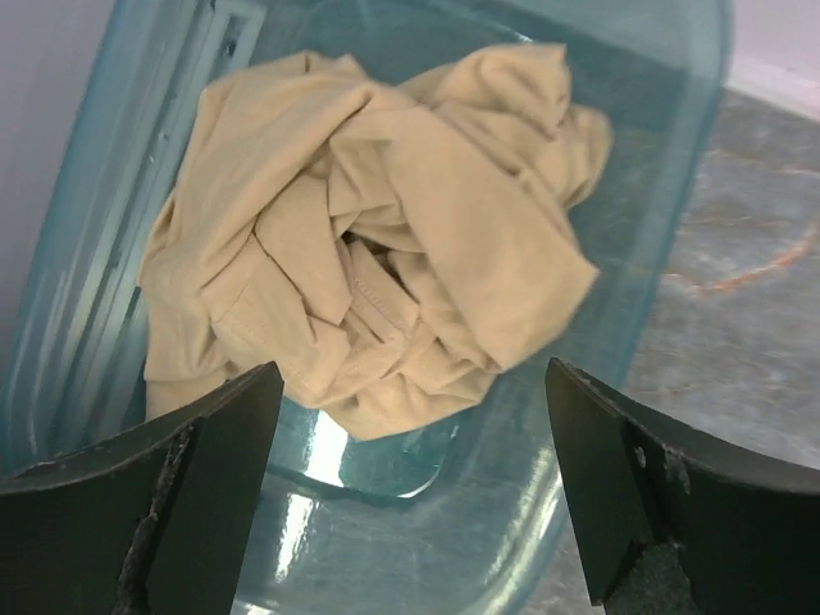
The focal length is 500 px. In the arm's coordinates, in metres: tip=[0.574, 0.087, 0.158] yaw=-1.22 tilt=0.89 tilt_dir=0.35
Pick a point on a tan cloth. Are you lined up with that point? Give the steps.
Tan cloth: at (360, 233)
Spot straight below the gripper: (413, 348)
Error right in the image ~ -0.024 m
Error up in the image ~ 0.056 m
Image right, in the arm's axes = (cos(yaw), sin(yaw)) = (cos(-1.22), sin(-1.22)) = (0.344, -0.939)
Image up, in the arm's axes = (-sin(yaw), cos(yaw)) = (0.939, 0.344)
Move = error right * image right + error up * image up = -0.024 * (0.344, -0.939) + 0.056 * (0.939, 0.344) = (0.044, 0.042) m
Goal = tip + move = (0.574, 0.087) + (0.044, 0.042) = (0.618, 0.129) m
Distance to move = sqrt(0.044**2 + 0.042**2) = 0.061 m
Lined up (within 0.02 m)? 0.061 >= 0.02, so no
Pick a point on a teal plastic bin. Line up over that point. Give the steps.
Teal plastic bin: at (433, 519)
Spot straight below the gripper: (413, 348)
Error right in the image ~ 0.011 m
Error up in the image ~ -0.103 m
Image right, in the arm's axes = (cos(yaw), sin(yaw)) = (cos(-1.22), sin(-1.22)) = (0.344, -0.939)
Image up, in the arm's axes = (-sin(yaw), cos(yaw)) = (0.939, 0.344)
Move = error right * image right + error up * image up = 0.011 * (0.344, -0.939) + (-0.103) * (0.939, 0.344) = (-0.093, -0.046) m
Goal = tip + move = (0.574, 0.087) + (-0.093, -0.046) = (0.481, 0.041) m
Distance to move = sqrt((-0.093)**2 + (-0.046)**2) = 0.104 m
Lined up already (within 0.02 m)? 0.104 >= 0.02, so no
